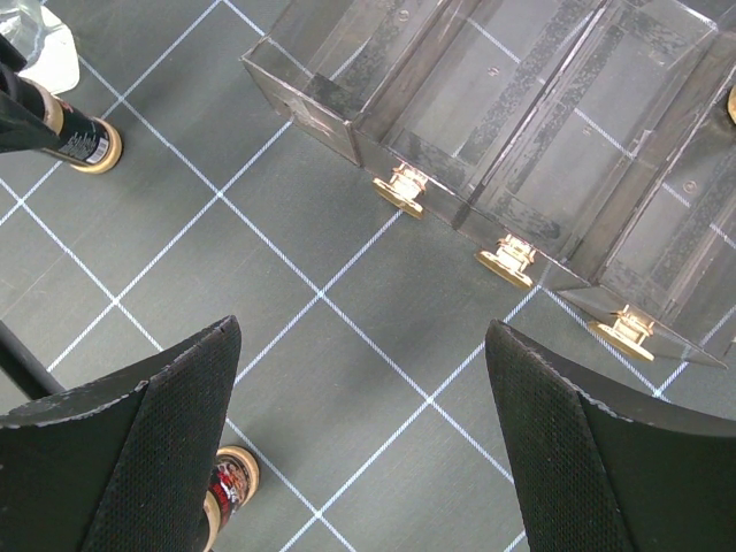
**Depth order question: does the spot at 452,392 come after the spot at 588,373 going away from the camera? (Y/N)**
Y

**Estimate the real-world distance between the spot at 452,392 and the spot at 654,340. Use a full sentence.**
The distance separating the spot at 452,392 and the spot at 654,340 is roughly 12.7 cm.

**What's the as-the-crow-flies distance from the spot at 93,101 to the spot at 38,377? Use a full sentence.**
The distance of the spot at 93,101 from the spot at 38,377 is about 20.9 cm.

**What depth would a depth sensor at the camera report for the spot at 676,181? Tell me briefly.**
The spot at 676,181 sits 30.5 cm from the camera.

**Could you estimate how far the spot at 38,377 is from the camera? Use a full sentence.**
The camera sees the spot at 38,377 at a depth of 32.5 cm.

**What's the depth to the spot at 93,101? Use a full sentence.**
The distance between the camera and the spot at 93,101 comes out to 33.8 cm.

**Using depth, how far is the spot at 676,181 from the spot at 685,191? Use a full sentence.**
From the spot at 676,181 to the spot at 685,191 it is 0.9 cm.

